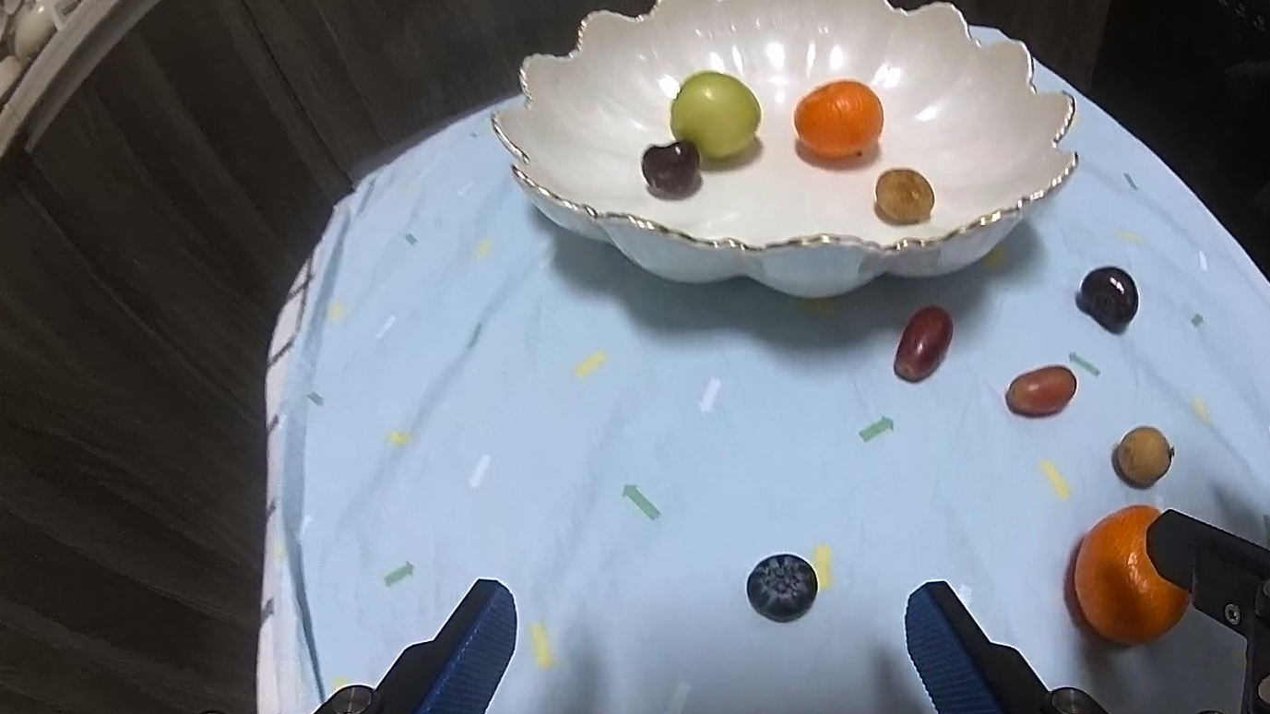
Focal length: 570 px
| point-to-point distance the dark cherry at <671, 168>–the dark blueberry at <779, 584> (millimetres) | 204 |
| the dark blueberry at <779, 584> width estimate (millimetres) | 21 |
